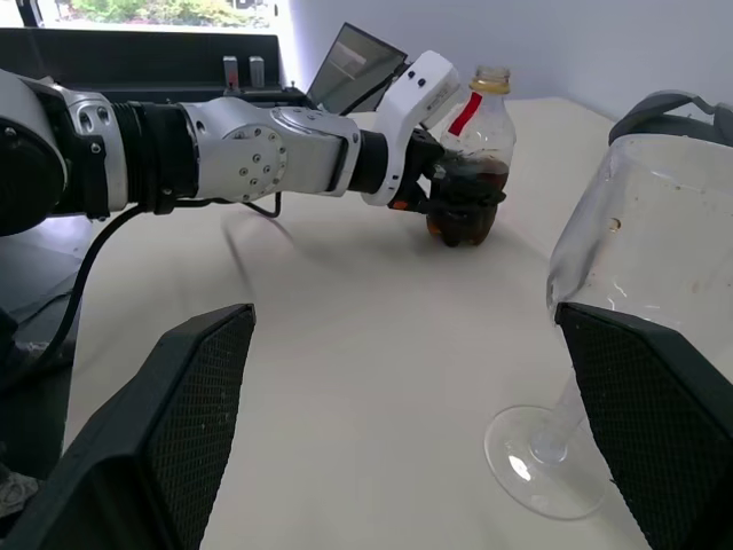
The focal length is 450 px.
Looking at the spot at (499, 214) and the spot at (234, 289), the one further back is the spot at (499, 214).
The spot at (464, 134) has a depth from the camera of 14.4 inches.
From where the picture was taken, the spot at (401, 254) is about 15.8 inches away.
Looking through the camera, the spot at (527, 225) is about 17.6 inches away.
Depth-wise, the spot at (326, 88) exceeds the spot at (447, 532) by 28.2 inches.
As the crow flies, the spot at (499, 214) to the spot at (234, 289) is 10.7 inches.
